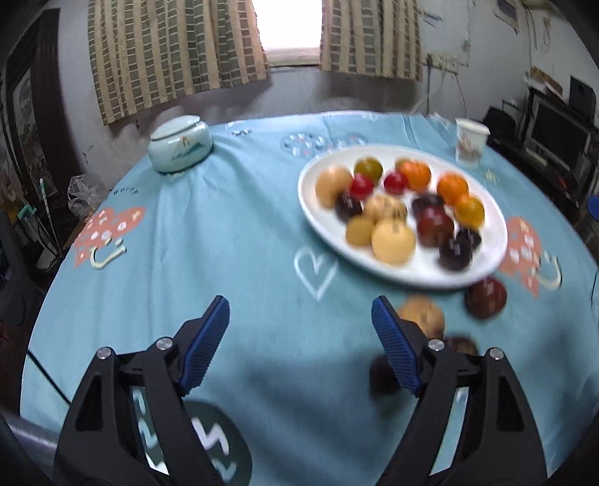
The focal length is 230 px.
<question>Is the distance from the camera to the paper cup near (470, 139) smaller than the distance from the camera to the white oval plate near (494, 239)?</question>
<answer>no</answer>
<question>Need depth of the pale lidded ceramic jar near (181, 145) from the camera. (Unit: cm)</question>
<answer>35.2 cm</answer>
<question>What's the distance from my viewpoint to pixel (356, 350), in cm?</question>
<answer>15.1 cm</answer>
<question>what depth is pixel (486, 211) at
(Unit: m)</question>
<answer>0.221 m</answer>
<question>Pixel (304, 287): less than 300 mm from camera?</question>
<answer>yes</answer>
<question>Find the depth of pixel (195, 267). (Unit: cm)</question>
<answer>21.4 cm</answer>
